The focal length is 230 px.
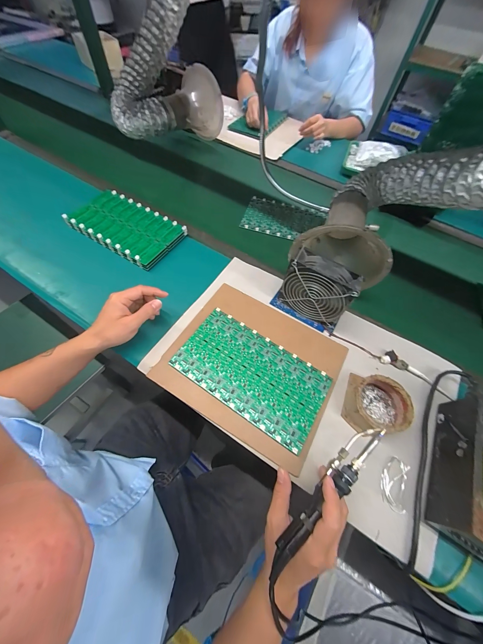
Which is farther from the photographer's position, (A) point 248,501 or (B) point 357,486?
(A) point 248,501

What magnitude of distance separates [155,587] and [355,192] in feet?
2.253

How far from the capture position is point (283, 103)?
93.5 centimetres

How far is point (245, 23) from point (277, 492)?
2.585 meters

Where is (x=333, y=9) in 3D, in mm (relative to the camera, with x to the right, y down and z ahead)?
(276, -941, 701)

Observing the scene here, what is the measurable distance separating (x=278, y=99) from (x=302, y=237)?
909mm

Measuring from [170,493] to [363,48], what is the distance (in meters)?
1.422

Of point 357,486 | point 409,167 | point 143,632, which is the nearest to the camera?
point 143,632

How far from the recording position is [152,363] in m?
0.407

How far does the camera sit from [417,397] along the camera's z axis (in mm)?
400

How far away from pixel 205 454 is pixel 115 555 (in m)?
0.745

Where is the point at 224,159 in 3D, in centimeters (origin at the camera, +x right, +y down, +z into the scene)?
(-5.7, -53.2, 76.5)

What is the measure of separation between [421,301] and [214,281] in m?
0.456

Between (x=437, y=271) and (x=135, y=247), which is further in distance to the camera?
(x=437, y=271)

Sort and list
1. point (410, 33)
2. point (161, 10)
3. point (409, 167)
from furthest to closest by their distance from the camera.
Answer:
point (410, 33)
point (161, 10)
point (409, 167)

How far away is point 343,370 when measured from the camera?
0.420 meters

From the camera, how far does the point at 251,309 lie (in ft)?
1.550

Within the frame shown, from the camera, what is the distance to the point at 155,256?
0.515m

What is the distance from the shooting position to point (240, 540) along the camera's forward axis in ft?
1.475

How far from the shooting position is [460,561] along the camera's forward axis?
0.295 metres

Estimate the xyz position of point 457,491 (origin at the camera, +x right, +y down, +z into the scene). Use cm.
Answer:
(26.8, 21.1, 28.9)

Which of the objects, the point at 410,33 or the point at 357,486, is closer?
the point at 357,486

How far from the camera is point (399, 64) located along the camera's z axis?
151.1 centimetres
